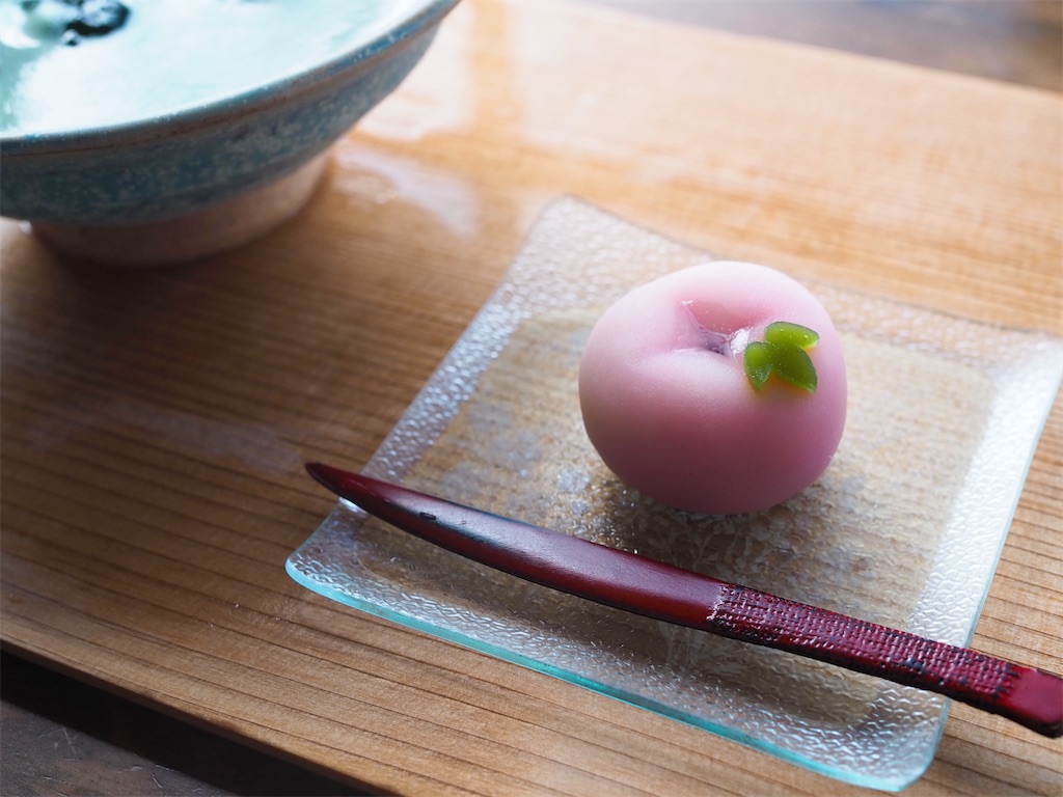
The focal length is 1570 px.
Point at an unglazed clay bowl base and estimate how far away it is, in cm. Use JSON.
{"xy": [190, 225], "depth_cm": 34.1}
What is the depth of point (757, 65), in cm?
40.0
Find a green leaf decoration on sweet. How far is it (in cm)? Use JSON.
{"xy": [783, 356], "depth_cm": 25.4}
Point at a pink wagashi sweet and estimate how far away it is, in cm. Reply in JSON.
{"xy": [715, 387], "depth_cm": 25.7}
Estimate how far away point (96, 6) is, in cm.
30.4
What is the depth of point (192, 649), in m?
0.266
